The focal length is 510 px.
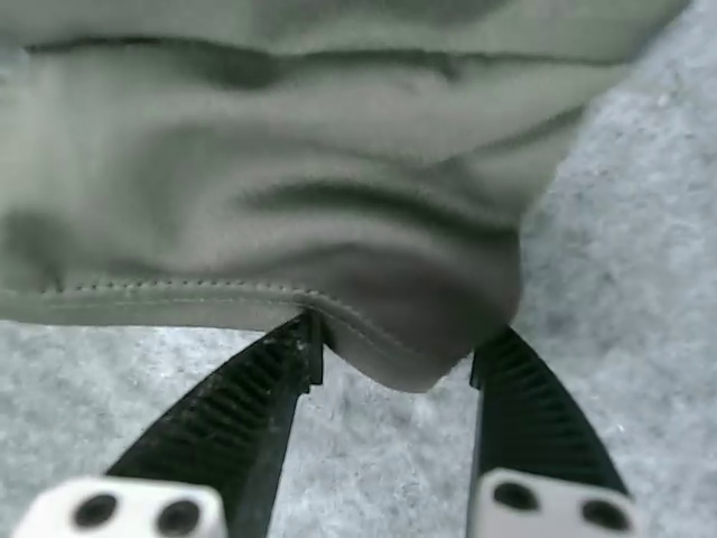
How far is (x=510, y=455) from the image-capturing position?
3.36 inches

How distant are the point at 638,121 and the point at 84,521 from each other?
0.11 m

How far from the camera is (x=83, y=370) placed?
5.17 inches

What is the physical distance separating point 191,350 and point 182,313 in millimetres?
13

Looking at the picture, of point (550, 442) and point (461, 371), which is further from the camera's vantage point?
point (461, 371)

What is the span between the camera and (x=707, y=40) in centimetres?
8.7

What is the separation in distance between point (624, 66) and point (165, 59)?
0.267 feet

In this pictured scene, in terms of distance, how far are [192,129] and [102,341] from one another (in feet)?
0.20

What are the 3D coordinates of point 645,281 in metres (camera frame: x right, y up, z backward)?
(0.063, -0.004, -0.110)

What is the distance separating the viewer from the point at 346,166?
0.326 ft

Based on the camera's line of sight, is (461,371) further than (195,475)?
Yes

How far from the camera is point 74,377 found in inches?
5.22

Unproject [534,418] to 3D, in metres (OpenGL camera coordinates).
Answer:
(0.034, -0.029, -0.094)

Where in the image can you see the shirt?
(281,214)

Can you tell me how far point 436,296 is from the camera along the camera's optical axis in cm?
10.9

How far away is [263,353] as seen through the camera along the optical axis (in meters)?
0.11

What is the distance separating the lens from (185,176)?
10.2 centimetres

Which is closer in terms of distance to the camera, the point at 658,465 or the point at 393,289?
the point at 393,289
